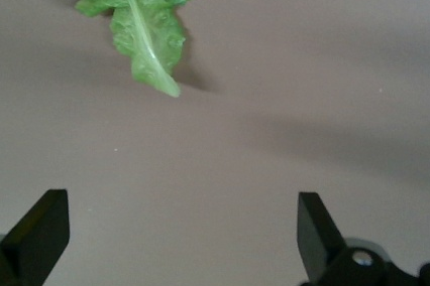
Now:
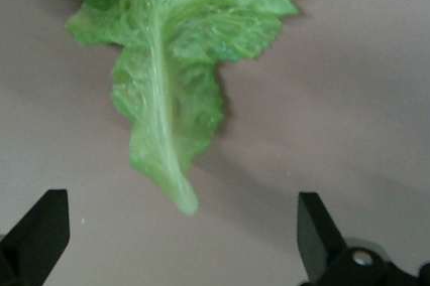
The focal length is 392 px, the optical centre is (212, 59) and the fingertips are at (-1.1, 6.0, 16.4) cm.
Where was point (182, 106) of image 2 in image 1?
[156, 36]
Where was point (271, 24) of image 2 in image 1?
out of view
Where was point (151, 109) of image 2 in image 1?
[138, 39]
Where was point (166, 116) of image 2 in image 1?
[147, 40]
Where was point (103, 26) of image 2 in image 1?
[98, 0]
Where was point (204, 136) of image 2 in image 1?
[176, 53]
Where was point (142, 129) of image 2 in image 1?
[136, 55]
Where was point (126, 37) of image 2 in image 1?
[114, 0]
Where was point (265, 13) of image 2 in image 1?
out of view
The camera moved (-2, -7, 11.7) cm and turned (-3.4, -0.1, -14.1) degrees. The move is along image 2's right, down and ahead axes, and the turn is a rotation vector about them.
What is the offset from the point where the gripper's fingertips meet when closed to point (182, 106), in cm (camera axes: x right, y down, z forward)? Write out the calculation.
Match in image 1: (156, 36)
Lens distortion: small
With the camera's turn undone = (156, 36) rotated by (3.4, 0.1, 14.1) degrees = (167, 0)
Shift in y = 0 - 106 = -106 px
Pixels from centre = 0 - 59 = -59 px
Depth = (focal length · move down - pixels from centre · move ahead) / shift = (392 · (-7) - (-59) · 11.7) / (-106) = (-2744 - (-690.3)) / (-106) = -2053.7 / (-106) = 19.4 cm
Right of the camera = (x - centre x) · depth / focal length = (182 - 212) · 19.4 / 392 = -1.5 cm
Down from the camera = (y - centre y) · depth / focal length = (106 - 59) · 19.4 / 392 = 2.3 cm
From the fingertips = (right, down, depth) - fingertips = (-1.5, 2.3, 19.4) - (-1.1, 6.0, 16.4) = (-0.4, -3.7, 3.0) cm
Is that point where the fingertips would close? no
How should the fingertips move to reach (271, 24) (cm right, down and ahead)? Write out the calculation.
Match in image 1: out of view, so can't triangulate
Depth by eye ≈ 18.8 cm
Right of the camera = (x - centre x) · depth / focal length = (271 - 212) · 18.8 / 392 = 2.8 cm
Down from the camera = (y - centre y) · depth / focal length = (24 - 59) · 18.8 / 392 = -1.7 cm
From the fingertips = (right, down, depth) - fingertips = (2.8, -1.7, 18.8) - (-1.1, 6.0, 16.4) = (3.9, -7.7, 2.4) cm
Is that point where the fingertips would close? no
